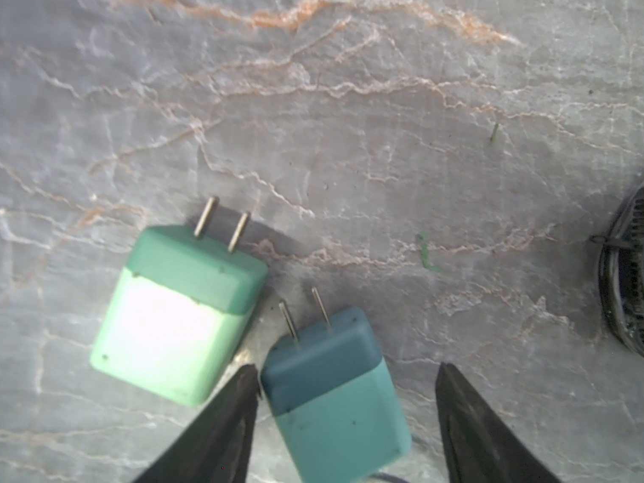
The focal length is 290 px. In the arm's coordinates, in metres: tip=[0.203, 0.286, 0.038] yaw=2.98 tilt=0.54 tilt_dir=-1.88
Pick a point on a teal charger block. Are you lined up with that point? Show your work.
Teal charger block: pixel (333, 396)
Going straight down, the gripper lands at: (346, 384)
Gap right in the image ~ -0.003 m
Gap up in the image ~ -0.004 m
Image right, in the arm's axes = (cos(yaw), sin(yaw)) = (cos(2.98), sin(2.98)) = (-0.987, 0.161)
Image up, in the arm's axes = (-sin(yaw), cos(yaw)) = (-0.161, -0.987)
Move = gap right * image right + gap up * image up = -0.003 * (-0.987, 0.161) + (-0.004) * (-0.161, -0.987) = (0.004, 0.003) m
New position = tip + move = (0.203, 0.286) + (0.004, 0.003) = (0.207, 0.289) m
Distance to move = sqrt(0.004**2 + 0.003**2) = 0.005 m
Lined up (within 0.02 m)? 0.005 < 0.02, so yes
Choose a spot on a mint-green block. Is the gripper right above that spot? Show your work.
Mint-green block: pixel (174, 313)
Going straight down, the gripper lands at: (346, 384)
Gap right in the image ~ -0.055 m
Gap up in the image ~ 0.021 m
Image right, in the arm's axes = (cos(yaw), sin(yaw)) = (cos(2.98), sin(2.98)) = (-0.987, 0.161)
Image up, in the arm's axes = (-sin(yaw), cos(yaw)) = (-0.161, -0.987)
Move = gap right * image right + gap up * image up = -0.055 * (-0.987, 0.161) + 0.021 * (-0.161, -0.987) = (0.051, -0.030) m
New position = tip + move = (0.203, 0.286) + (0.051, -0.030) = (0.254, 0.256) m
Distance to move = sqrt(0.051**2 + (-0.030)**2) = 0.059 m
Lined up (within 0.02 m)? 0.059 >= 0.02, so no
